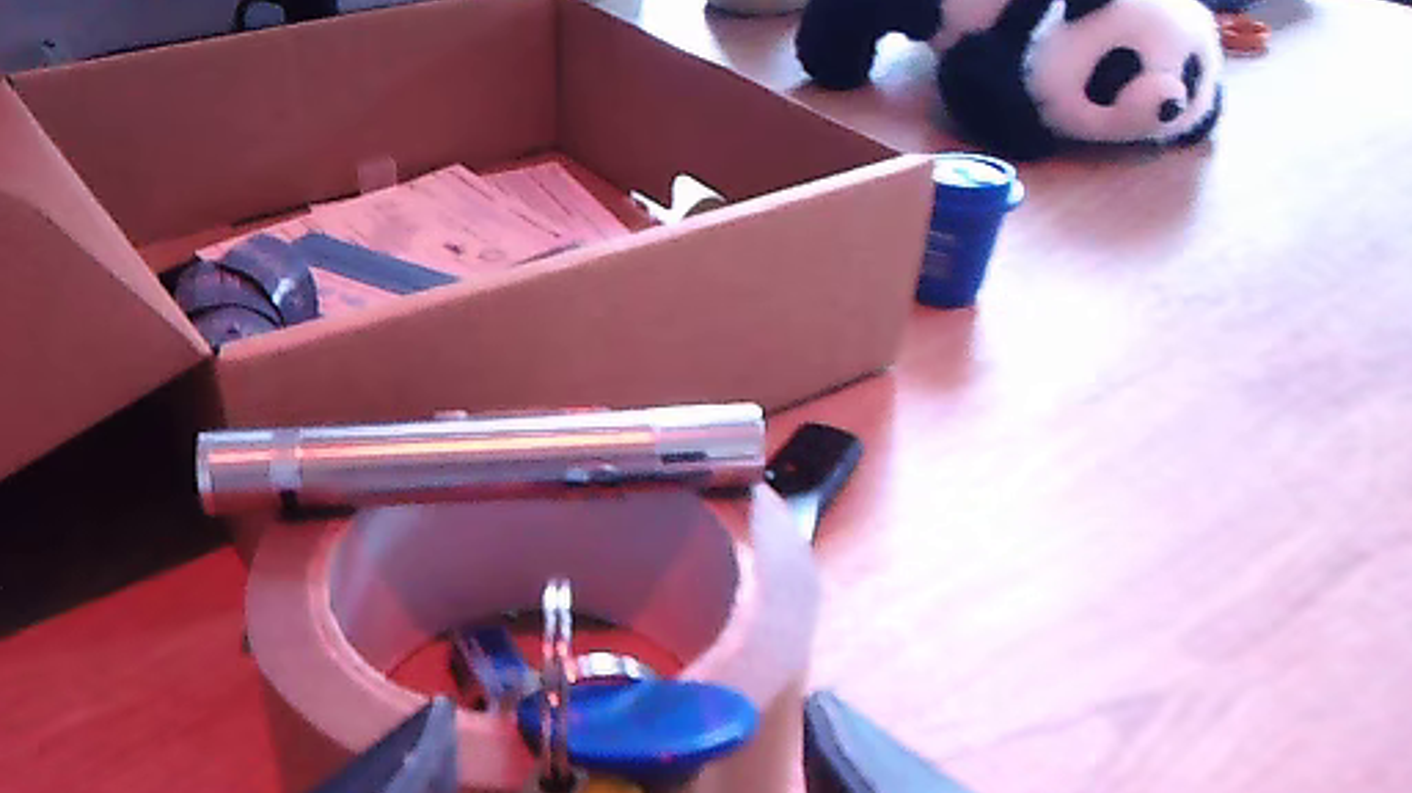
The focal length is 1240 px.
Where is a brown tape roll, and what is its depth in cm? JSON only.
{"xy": [334, 629], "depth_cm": 21.6}
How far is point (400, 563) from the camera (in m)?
0.26
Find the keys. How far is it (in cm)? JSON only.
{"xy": [601, 733], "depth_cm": 18.5}
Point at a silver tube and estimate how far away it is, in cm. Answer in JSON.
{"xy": [480, 461], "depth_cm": 23.7}
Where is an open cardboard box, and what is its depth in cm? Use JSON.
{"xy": [595, 315], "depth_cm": 30.2}
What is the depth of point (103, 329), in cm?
24.5
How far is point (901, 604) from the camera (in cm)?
29.5
